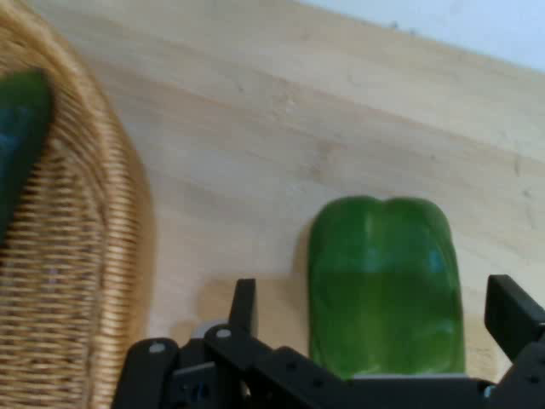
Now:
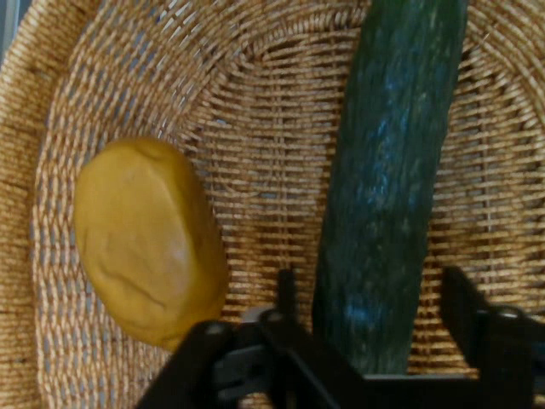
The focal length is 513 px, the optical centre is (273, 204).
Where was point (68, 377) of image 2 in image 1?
out of view
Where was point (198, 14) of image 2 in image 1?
out of view
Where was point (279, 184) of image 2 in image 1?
out of view
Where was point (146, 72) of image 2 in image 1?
out of view
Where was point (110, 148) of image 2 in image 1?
out of view
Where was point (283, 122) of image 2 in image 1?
out of view
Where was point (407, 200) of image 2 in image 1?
out of view
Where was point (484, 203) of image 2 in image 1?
[48, 270]
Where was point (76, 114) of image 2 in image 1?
out of view
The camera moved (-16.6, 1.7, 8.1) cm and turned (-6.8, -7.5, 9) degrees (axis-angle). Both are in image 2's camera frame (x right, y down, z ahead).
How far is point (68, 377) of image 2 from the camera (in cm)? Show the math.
Same point in image 1: out of view, so can't triangulate
Depth by eye ≈ 22.5 cm
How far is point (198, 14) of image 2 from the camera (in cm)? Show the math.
Same point in image 1: out of view, so can't triangulate
Depth by eye ≈ 23.0 cm
